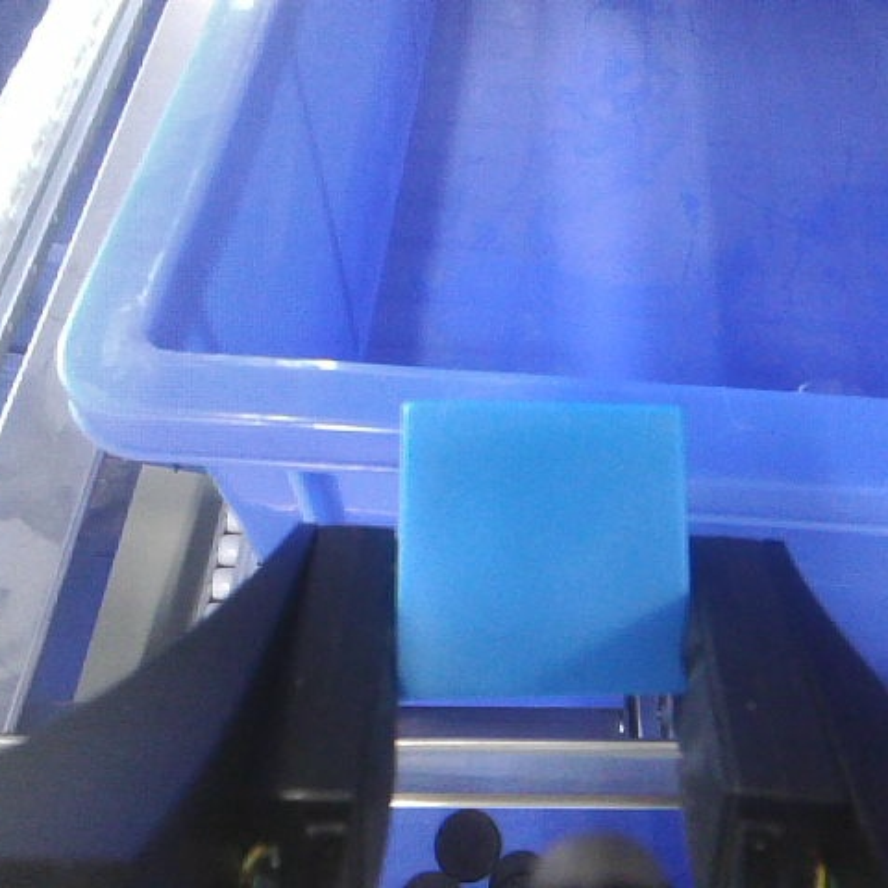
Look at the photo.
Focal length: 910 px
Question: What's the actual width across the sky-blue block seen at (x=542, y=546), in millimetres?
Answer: 33 millimetres.

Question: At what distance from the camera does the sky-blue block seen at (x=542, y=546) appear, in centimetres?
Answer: 10.4 centimetres.

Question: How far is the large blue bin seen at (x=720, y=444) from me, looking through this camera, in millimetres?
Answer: 176 millimetres.

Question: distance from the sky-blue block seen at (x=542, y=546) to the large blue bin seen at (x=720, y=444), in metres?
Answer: 0.082 metres.

